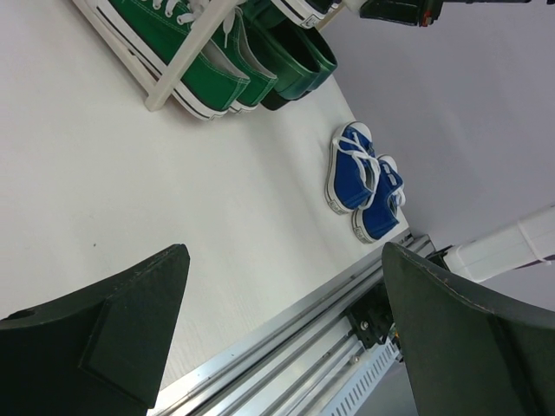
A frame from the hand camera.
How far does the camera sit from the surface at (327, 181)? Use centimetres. approximately 61.8 cm
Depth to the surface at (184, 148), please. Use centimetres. approximately 43.9 cm
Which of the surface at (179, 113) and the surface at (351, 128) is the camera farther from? the surface at (351, 128)
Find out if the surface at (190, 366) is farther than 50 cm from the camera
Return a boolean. false
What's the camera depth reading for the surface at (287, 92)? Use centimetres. approximately 56.4 cm
